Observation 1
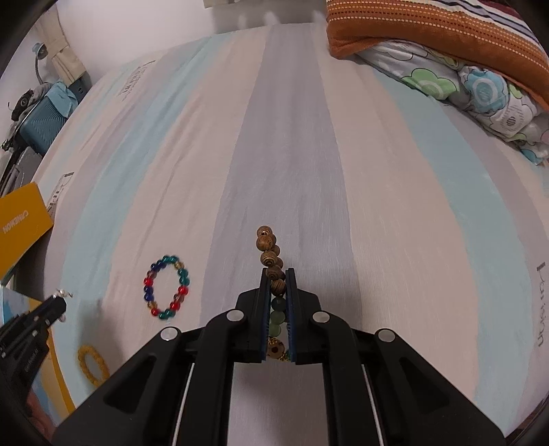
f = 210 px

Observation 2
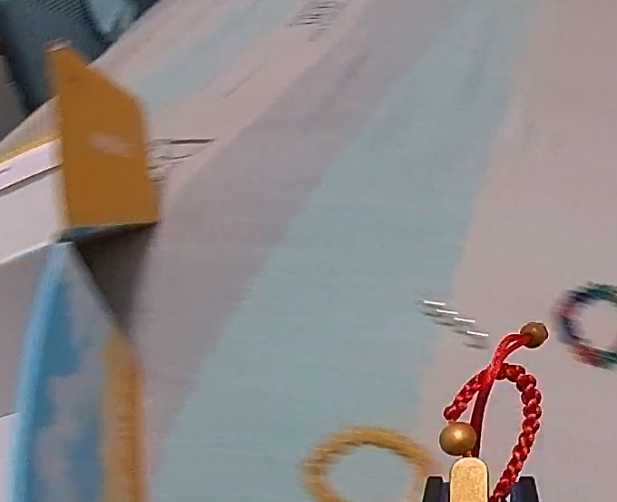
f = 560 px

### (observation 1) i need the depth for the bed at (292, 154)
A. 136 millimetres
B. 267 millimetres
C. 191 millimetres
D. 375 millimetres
B.

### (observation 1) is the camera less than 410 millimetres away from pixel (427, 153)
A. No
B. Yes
B.

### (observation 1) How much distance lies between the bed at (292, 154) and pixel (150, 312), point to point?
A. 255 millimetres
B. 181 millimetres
A.

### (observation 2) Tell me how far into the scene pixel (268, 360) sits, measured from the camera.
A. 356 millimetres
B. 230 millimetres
A.

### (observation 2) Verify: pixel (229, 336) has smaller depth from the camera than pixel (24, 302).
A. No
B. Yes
A.

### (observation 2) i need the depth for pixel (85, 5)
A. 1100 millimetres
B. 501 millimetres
A.

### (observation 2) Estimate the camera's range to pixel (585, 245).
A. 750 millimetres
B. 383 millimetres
B.

